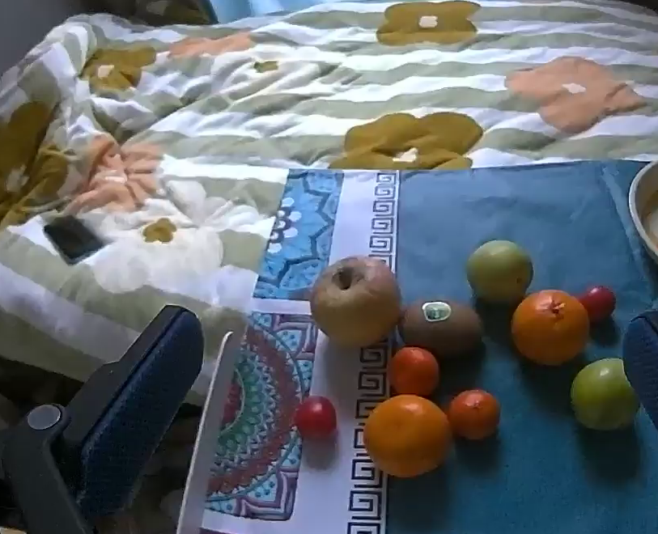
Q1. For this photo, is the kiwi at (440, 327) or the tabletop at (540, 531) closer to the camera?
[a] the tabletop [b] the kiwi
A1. a

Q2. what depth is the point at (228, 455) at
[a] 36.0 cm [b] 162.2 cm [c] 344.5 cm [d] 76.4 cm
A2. a

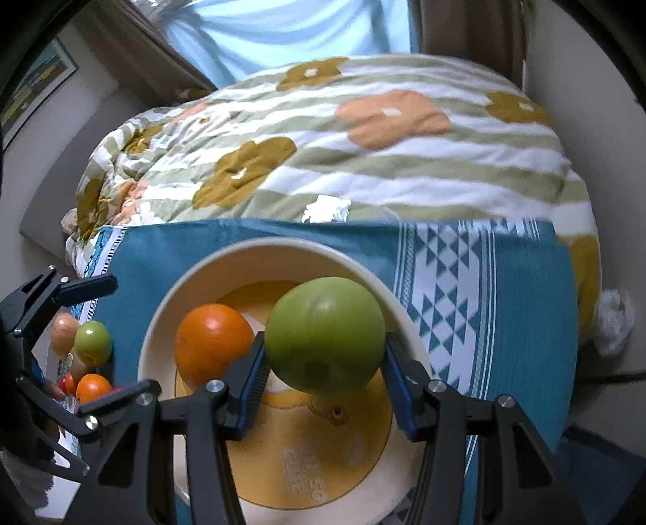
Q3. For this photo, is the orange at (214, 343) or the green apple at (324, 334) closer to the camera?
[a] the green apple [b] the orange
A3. a

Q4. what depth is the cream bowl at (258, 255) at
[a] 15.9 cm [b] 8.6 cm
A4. a

